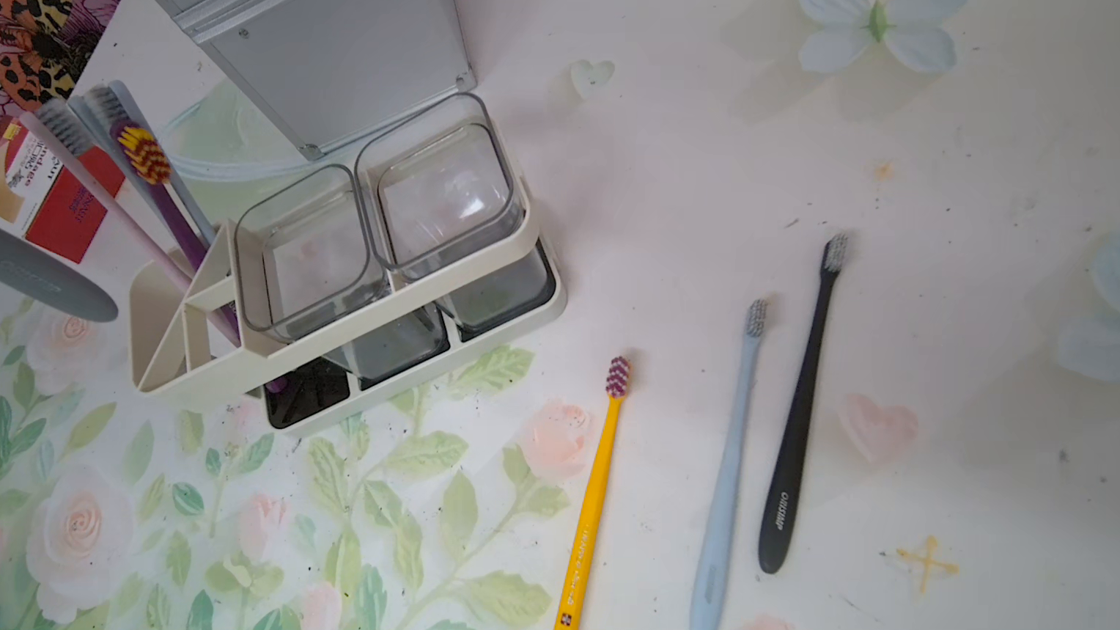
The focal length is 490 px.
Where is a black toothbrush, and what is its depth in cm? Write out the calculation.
Location: (794, 411)
Edges: (767, 572), (838, 234)
Size in pixels = √((838 - 767)² + (572 - 234)²) = 345 px
Physical size ≈ 18.7 cm
Depth = focal length · physical size / size in pixels = 490 · 18.7 / 345 = 26.6 cm
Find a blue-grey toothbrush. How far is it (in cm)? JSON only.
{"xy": [106, 104], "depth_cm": 21.4}
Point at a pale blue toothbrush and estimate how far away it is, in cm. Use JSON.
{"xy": [727, 473], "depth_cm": 28.0}
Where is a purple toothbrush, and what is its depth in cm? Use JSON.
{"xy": [174, 207], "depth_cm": 25.1}
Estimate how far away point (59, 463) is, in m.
0.42
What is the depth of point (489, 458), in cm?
32.3
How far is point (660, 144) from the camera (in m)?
0.35
